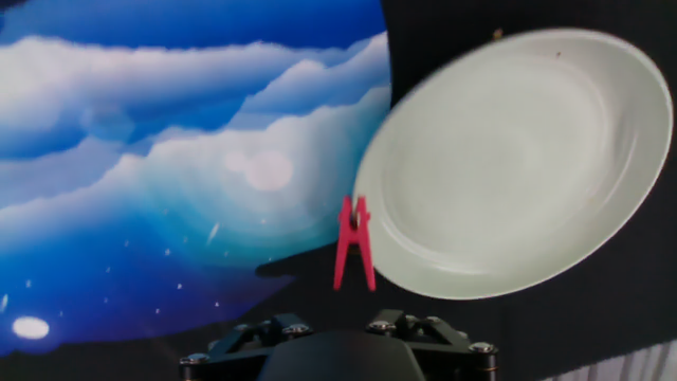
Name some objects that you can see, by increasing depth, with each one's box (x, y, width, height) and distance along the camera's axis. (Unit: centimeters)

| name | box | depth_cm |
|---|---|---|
| red clothespin | [334, 196, 42, 95] | 28.9 |
| white oval plate | [354, 30, 319, 270] | 31.5 |

